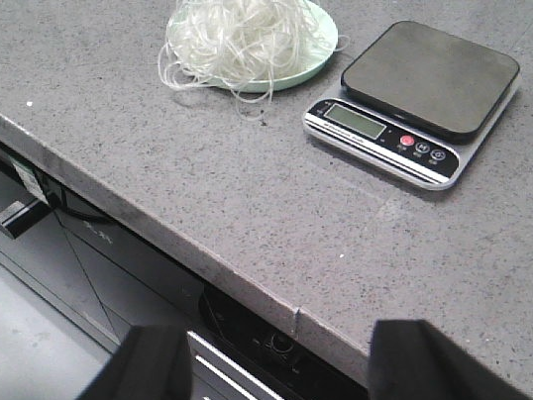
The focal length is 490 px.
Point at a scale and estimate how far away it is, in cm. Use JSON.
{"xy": [420, 99], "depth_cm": 44.6}
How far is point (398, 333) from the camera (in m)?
0.116
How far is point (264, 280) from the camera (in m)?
0.365
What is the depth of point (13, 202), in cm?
71.2
